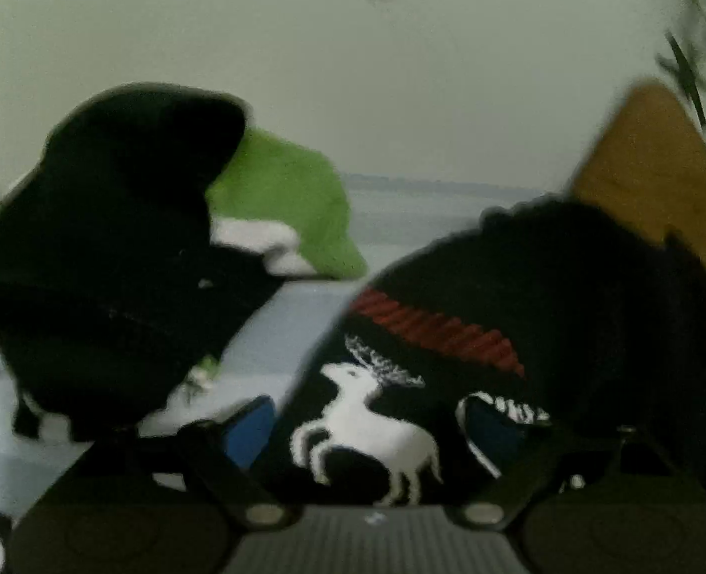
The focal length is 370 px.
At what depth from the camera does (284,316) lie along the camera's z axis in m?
0.200

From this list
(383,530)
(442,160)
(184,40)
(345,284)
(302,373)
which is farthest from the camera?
(442,160)

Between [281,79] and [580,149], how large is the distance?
0.378m

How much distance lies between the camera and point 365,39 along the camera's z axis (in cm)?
31.6

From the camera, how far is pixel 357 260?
0.227m

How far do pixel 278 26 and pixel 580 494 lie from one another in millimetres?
408

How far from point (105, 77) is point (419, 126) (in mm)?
362

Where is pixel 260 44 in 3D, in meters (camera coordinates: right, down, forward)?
(-0.096, -0.246, 0.306)

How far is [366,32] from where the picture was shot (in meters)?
0.312

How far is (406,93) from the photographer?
13.86 inches

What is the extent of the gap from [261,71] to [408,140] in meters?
0.176

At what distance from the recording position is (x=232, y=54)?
0.308 meters

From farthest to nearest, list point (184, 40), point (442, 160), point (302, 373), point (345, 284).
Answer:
point (442, 160)
point (184, 40)
point (345, 284)
point (302, 373)

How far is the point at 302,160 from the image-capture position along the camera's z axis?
191 millimetres

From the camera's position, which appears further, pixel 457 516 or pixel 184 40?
pixel 184 40

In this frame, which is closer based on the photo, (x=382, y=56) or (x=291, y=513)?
(x=291, y=513)

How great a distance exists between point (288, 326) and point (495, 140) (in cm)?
34.1

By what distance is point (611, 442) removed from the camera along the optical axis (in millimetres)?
72

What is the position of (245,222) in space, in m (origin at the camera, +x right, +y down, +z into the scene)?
(-0.049, -0.030, 0.162)

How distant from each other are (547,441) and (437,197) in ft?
1.038

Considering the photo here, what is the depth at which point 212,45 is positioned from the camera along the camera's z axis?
0.299 m

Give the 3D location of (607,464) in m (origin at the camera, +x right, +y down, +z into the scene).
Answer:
(0.061, 0.042, 0.066)

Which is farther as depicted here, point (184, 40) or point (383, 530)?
point (184, 40)
